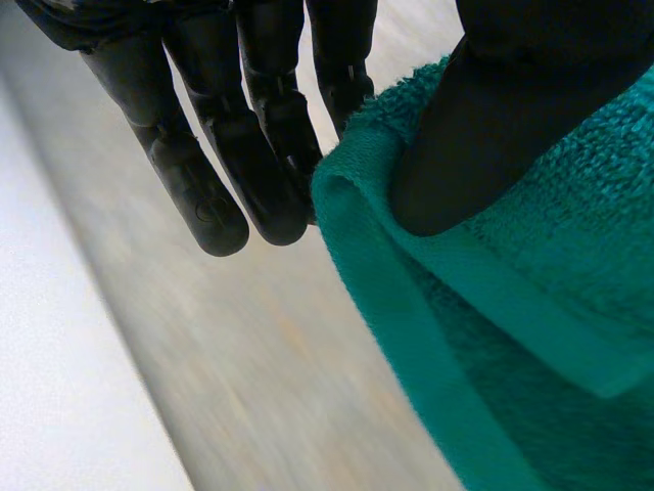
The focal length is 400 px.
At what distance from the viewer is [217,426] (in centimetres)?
55.2

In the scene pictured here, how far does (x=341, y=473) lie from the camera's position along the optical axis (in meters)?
0.49

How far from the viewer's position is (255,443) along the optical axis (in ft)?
1.74

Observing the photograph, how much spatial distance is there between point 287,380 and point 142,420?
21.8cm

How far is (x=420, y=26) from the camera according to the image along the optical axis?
0.61m

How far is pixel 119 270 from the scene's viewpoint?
68.2 centimetres

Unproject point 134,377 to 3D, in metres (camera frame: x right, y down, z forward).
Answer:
(-0.291, 0.194, 0.600)

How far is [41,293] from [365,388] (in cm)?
50.5

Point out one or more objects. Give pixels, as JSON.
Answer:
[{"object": "towel", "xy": [512, 337]}]

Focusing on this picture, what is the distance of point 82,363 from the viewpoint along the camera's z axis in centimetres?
57.1

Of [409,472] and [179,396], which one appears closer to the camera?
[409,472]

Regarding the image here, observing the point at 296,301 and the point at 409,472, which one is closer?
the point at 409,472

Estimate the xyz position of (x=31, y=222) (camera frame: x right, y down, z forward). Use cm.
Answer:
(-50.7, -4.5, 67.8)

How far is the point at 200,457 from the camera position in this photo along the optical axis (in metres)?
0.54

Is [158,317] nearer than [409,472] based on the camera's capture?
No

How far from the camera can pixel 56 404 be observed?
1.692ft

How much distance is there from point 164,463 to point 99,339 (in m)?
0.21
